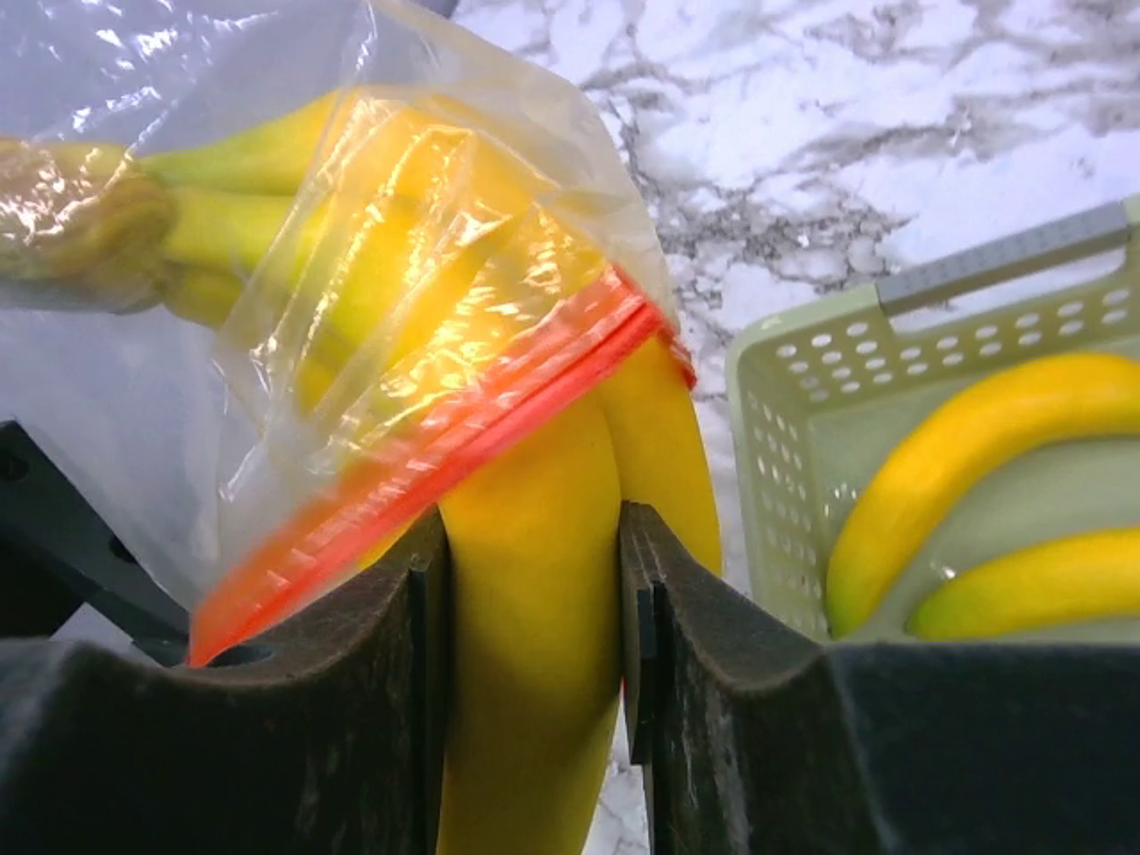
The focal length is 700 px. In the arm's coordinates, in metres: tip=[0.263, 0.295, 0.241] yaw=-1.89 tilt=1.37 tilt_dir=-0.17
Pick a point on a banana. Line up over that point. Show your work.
Banana: at (1082, 578)
Where the gripper would land: (541, 516)
Gap right in the image ≈ 0.096 m
Gap up in the image ≈ 0.008 m, ignoring height (the point only appears below the landing spot because of the viewpoint)
Image right, in the arm's axes = (cos(yaw), sin(yaw)) = (cos(-1.89), sin(-1.89)) = (-0.314, -0.949)
Image up, in the arm's axes = (-sin(yaw), cos(yaw)) = (0.949, -0.314)
Move = gap right × image right + gap up × image up = 0.096 × (-0.314, -0.949) + 0.008 × (0.949, -0.314) = (-0.023, -0.094) m
Target = tip + move = (0.263, 0.295) + (-0.023, -0.094) = (0.240, 0.201) m
Distance to move = √((-0.023)² + (-0.094)²) = 0.097 m
Lined up to begin with (within 0.02 m)? 0.097 ≥ 0.02, so no
